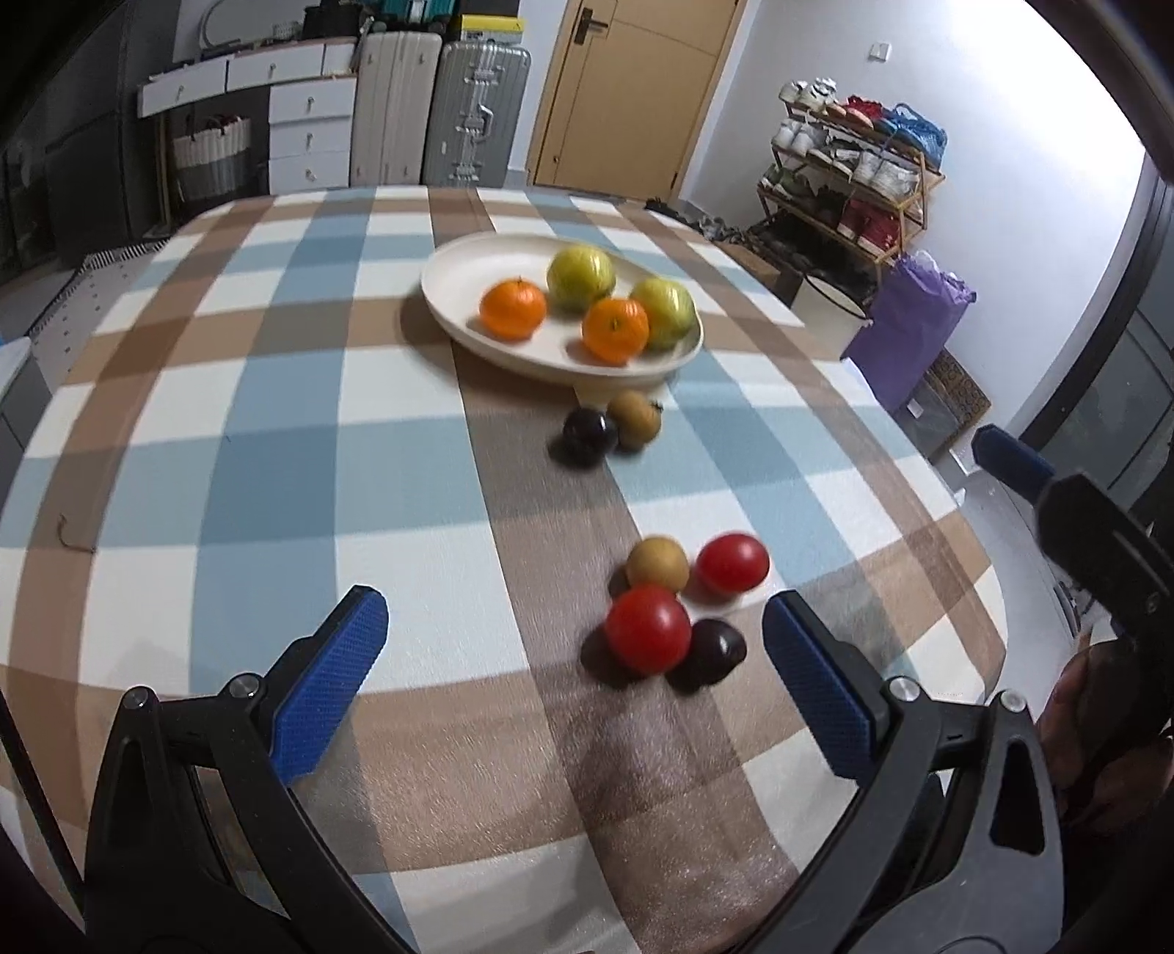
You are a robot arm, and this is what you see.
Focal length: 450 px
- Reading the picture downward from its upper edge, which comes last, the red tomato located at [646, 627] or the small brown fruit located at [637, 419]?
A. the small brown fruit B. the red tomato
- B.
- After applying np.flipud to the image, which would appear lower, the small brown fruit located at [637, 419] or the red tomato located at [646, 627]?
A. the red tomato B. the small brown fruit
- B.
